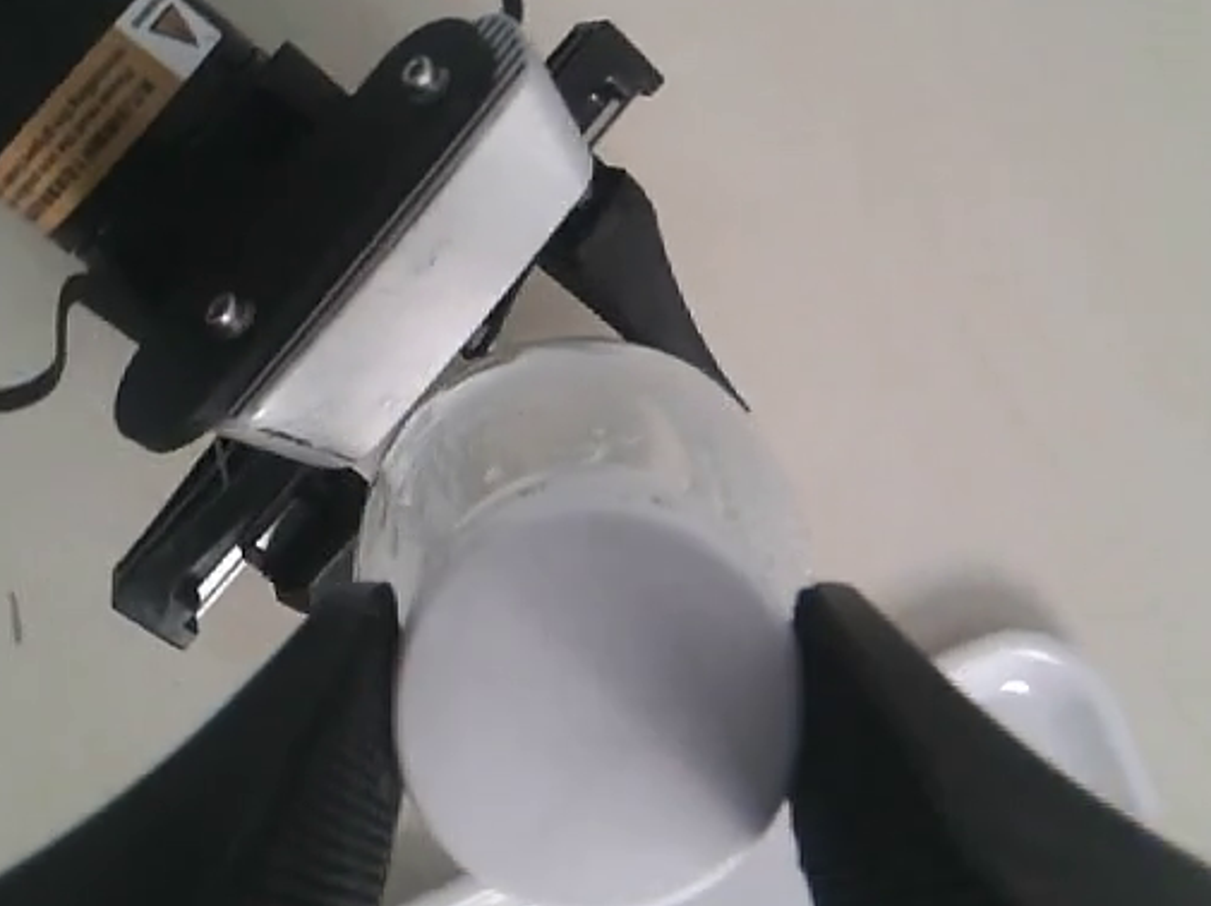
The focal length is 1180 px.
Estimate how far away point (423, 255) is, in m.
0.179
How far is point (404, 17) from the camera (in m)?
0.354
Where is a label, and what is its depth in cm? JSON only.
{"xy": [142, 61], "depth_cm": 22.6}
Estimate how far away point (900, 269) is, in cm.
36.5
